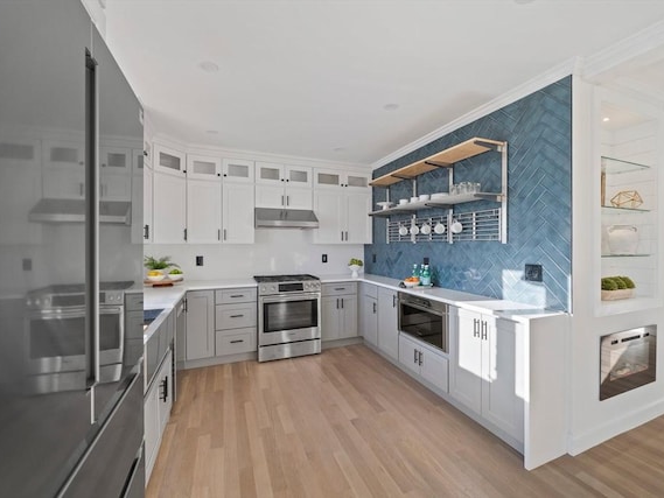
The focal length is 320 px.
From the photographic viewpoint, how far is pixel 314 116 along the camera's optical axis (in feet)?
10.3

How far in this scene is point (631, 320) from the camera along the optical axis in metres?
2.38

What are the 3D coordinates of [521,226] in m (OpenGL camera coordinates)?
(1.57, 0.18, -2.56)

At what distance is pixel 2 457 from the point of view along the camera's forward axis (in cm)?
43

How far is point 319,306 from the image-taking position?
419cm

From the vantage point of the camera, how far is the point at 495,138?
2.81 meters

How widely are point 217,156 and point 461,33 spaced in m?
3.28

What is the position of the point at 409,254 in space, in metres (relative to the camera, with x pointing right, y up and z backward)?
(1.03, -0.08, -4.17)

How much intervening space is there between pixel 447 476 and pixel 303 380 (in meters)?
1.75

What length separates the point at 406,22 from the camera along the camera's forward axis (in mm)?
1821

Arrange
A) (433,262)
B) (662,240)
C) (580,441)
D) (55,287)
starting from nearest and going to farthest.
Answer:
(55,287) → (580,441) → (662,240) → (433,262)

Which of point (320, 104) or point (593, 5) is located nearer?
point (593, 5)

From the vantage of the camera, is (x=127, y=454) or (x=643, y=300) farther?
(x=643, y=300)

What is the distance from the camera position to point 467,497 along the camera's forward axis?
1.78 meters

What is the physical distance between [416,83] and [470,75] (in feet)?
1.33

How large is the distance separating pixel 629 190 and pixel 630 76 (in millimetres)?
871

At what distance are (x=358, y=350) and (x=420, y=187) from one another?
90.4 inches

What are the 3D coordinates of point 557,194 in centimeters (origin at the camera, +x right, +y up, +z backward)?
(165, 40, -224)

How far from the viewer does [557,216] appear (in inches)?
88.1

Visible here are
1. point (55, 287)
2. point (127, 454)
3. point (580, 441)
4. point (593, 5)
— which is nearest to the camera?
point (55, 287)

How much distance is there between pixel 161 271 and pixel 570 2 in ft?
14.5

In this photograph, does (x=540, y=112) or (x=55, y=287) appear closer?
(x=55, y=287)

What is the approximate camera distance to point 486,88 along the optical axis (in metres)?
2.53
